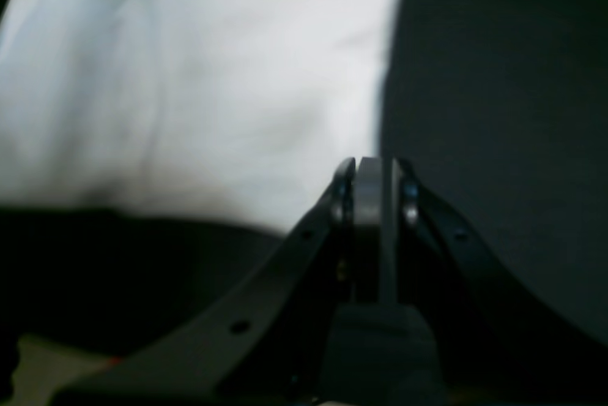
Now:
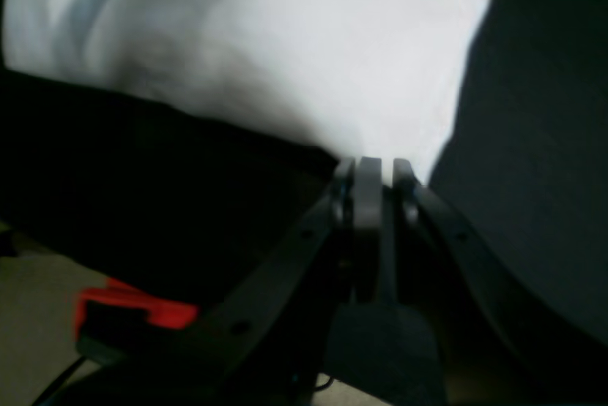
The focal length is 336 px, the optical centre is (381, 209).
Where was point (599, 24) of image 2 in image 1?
[482, 53]
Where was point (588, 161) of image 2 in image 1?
[498, 173]
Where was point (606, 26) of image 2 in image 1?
[488, 53]
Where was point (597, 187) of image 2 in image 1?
[511, 193]
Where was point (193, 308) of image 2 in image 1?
hidden
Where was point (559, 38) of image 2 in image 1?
[450, 73]
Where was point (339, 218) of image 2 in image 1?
on the gripper
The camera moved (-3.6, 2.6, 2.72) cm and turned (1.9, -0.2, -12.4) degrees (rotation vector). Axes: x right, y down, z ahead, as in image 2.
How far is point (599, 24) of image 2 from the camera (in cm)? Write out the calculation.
Match in image 1: (482, 53)
Lens distortion: small
Without the rotation = (482, 53) rotated by (-1.9, 0.2, 12.4) degrees = (511, 91)
Disparity in x = 511 - 599 = -88 px
Pixels from centre = 511 - 381 = 130 px
Depth = (focal length * move right - pixels from centre * move ahead) / disparity = (336 * (-3.6) - 130 * 2.72) / (-88) = (-1209.6 - 353.6) / (-88) = -1563.2 / (-88) = 17.8 cm
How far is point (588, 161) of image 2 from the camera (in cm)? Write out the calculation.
Match in image 1: (498, 173)
Lens distortion: small
Without the rotation = (498, 173) rotated by (-1.9, 0.2, 12.4) degrees = (503, 210)
Disparity in x = 503 - 588 = -85 px
Pixels from centre = 503 - 381 = 122 px
Depth = (focal length * move right - pixels from centre * move ahead) / disparity = (336 * (-3.6) - 122 * 2.72) / (-85) = (-1209.6 - 331.84) / (-85) = -1541.44 / (-85) = 18.1 cm
